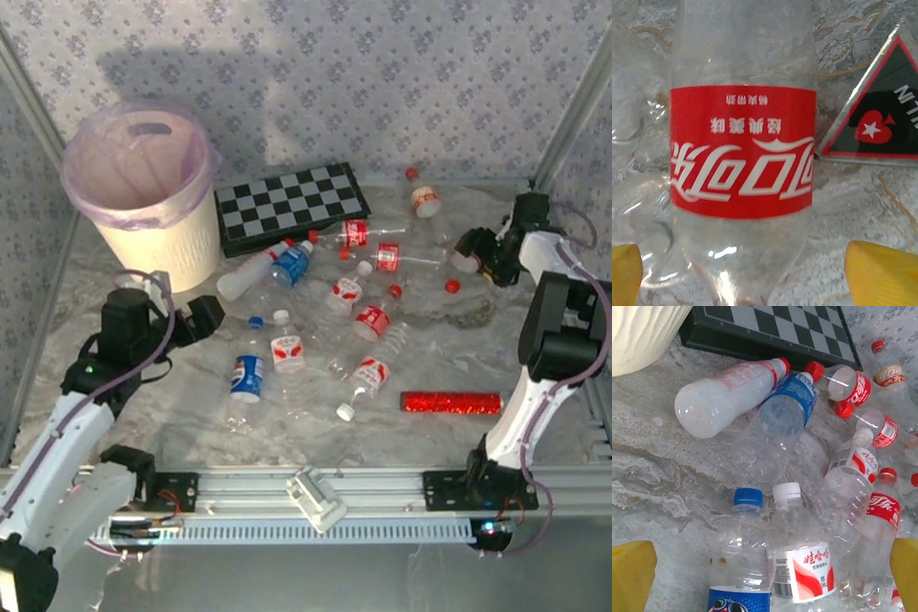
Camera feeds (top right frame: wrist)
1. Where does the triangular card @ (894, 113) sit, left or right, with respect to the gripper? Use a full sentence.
Aligning the TCP with the triangular card @ (894, 113) requires a shift to the right.
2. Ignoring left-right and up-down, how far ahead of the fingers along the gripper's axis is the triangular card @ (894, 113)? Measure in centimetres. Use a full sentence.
Counting only the direction the gripper points, the triangular card @ (894, 113) is ahead of the jaw tips by 4.0 centimetres.
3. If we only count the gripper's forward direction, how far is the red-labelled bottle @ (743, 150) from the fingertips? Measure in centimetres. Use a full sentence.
Moving straight along its axis, the tool tip reaches the level of the red-labelled bottle @ (743, 150) after 1.1 centimetres.
